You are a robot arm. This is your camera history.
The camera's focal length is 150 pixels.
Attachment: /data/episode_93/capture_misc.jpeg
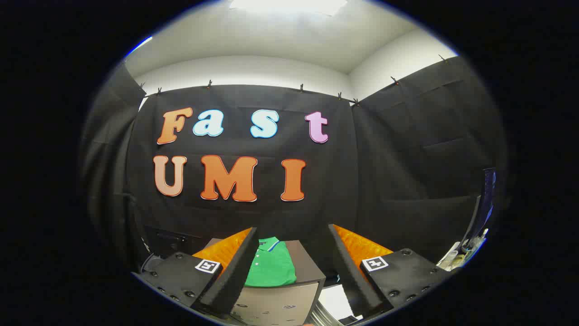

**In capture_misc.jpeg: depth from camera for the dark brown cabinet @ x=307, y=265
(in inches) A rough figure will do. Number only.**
15

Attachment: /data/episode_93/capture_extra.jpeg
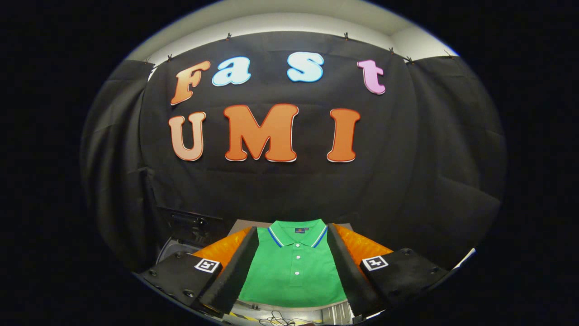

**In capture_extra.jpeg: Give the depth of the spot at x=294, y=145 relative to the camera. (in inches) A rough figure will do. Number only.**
28

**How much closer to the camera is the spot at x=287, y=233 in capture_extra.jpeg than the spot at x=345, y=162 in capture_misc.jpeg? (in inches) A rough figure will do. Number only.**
31

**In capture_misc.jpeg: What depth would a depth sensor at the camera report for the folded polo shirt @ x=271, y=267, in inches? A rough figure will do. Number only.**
14

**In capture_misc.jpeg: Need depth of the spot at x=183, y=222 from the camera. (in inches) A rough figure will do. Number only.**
30

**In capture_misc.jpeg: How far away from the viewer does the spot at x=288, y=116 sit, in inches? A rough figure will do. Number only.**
43

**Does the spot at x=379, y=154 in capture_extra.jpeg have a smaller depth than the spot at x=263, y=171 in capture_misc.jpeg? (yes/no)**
yes

